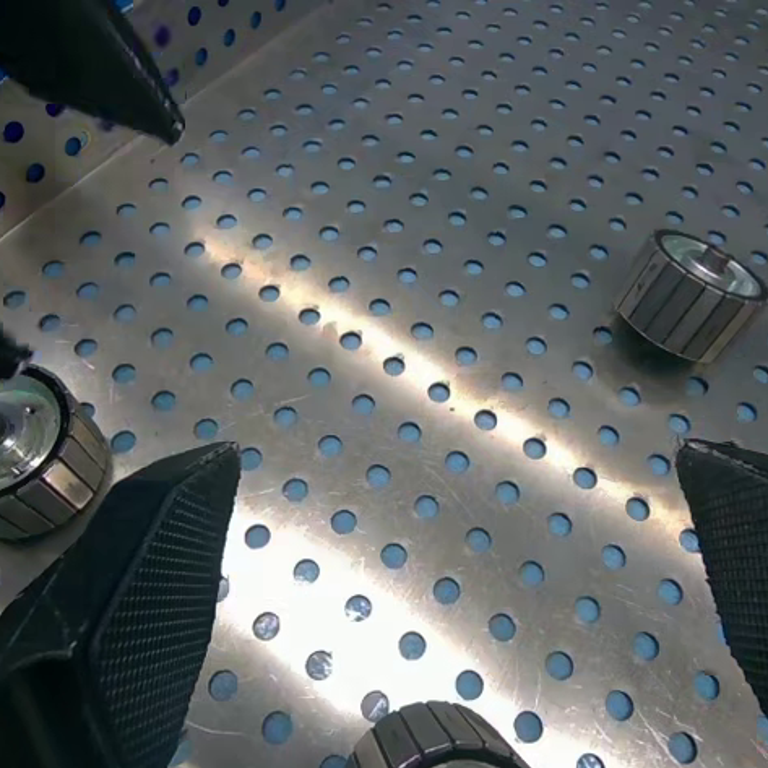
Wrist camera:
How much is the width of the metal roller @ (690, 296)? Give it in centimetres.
About 3.6 centimetres, judging by the image.

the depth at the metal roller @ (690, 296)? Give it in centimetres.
18.5 centimetres or so.

